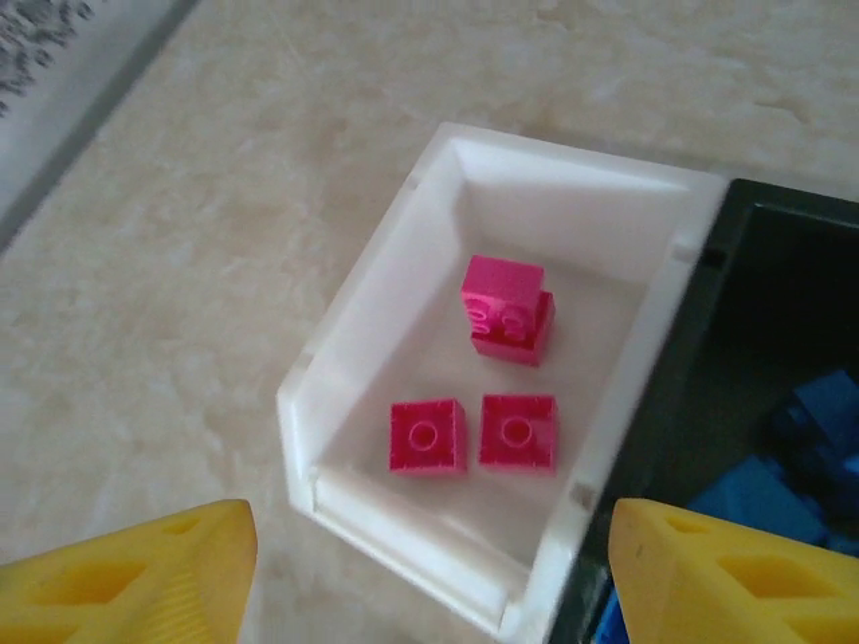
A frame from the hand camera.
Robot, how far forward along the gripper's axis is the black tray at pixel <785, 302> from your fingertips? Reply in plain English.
For the fingertips to be even with the black tray at pixel <785, 302>, the arm must advance 12.6 cm.
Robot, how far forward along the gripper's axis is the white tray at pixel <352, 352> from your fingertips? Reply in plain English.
For the fingertips to be even with the white tray at pixel <352, 352>, the arm must advance 12.8 cm.
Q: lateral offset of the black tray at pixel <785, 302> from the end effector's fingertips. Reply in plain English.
To be in line with the black tray at pixel <785, 302>, the fingertips should slide 14.4 cm right.
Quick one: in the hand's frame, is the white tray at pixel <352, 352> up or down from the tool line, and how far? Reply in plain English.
The up/down move of the end effector in its own frame that lines it up with the white tray at pixel <352, 352> is 3.4 cm down.
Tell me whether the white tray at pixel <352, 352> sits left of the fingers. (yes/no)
yes
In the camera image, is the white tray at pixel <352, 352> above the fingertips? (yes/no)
Yes.
